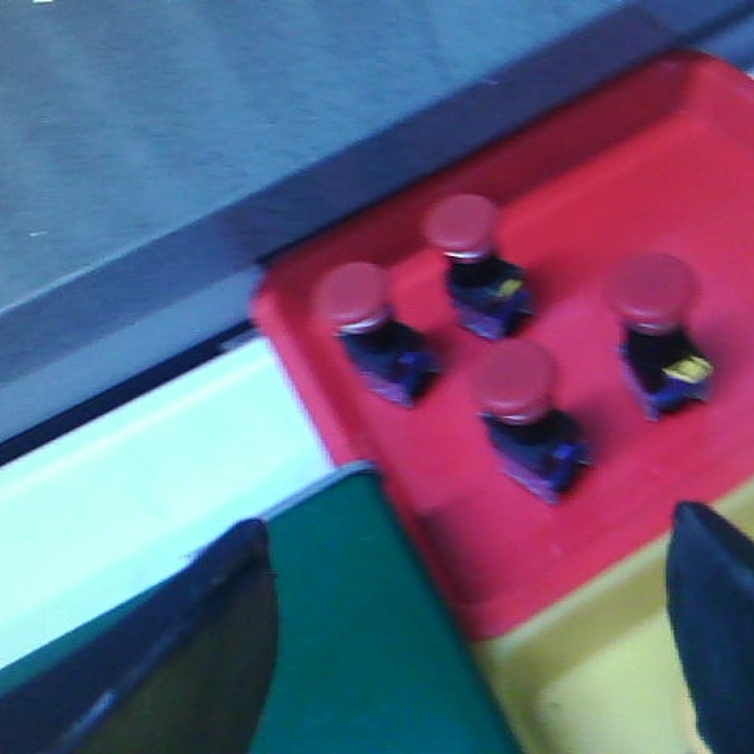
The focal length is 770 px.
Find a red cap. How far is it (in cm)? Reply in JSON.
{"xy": [517, 376], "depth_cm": 31.2}
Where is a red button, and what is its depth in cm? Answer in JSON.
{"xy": [352, 291], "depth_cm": 36.1}
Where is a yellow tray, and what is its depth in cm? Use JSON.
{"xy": [586, 679], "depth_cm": 31.0}
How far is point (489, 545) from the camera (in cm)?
35.3
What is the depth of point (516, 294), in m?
0.401
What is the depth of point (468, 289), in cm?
39.7
